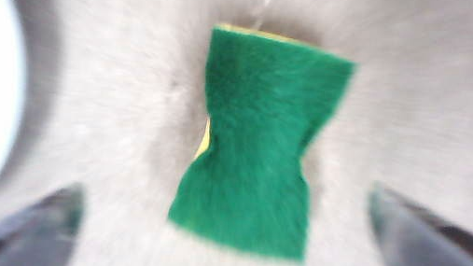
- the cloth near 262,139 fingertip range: 5.8 cm.
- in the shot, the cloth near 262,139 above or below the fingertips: Above.
